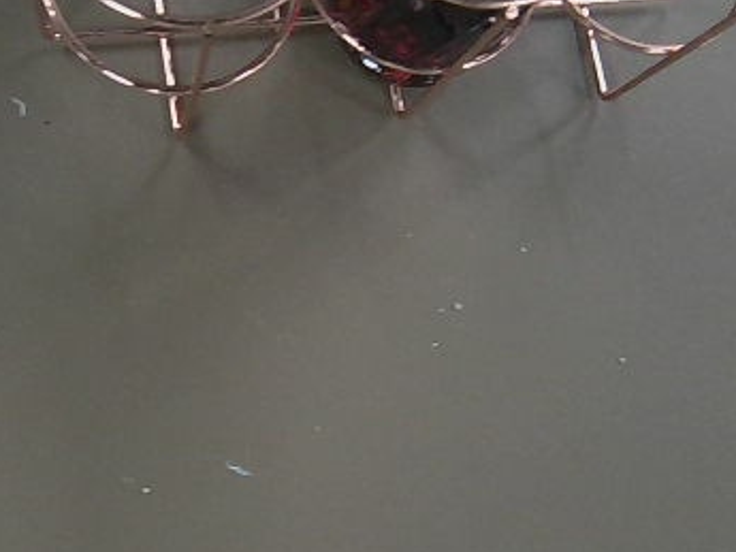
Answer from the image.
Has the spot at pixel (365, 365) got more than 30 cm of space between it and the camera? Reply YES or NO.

YES.

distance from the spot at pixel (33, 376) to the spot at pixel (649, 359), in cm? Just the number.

23.9

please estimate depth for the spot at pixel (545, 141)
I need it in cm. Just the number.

41.2

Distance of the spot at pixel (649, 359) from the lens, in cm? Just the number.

40.9

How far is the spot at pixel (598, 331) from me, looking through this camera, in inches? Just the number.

16.0

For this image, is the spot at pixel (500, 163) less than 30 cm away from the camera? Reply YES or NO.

NO.

